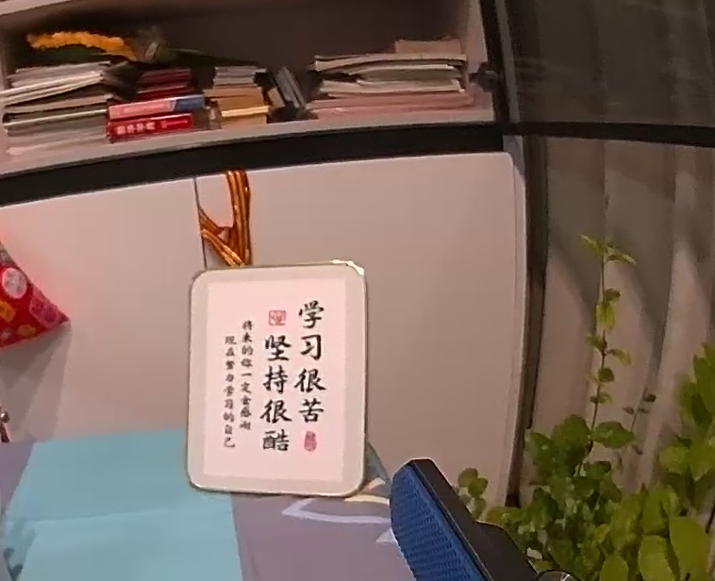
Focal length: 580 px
At what distance from the camera does pixel x=275, y=169 appear?
Answer:
85.4 cm
In this picture, how far from the camera is pixel x=176, y=304?
Answer:
86.5 cm
Okay, pixel x=573, y=502 versus pixel x=407, y=7: which one's closer to the camera?
Answer:
Pixel x=573, y=502
Quick one: depth of pixel x=137, y=241?
Answer:
82.8 cm
What's the camera depth reading for pixel x=512, y=473?
Answer:
112.3 cm
depth of pixel x=594, y=399
Answer:
63.1 cm
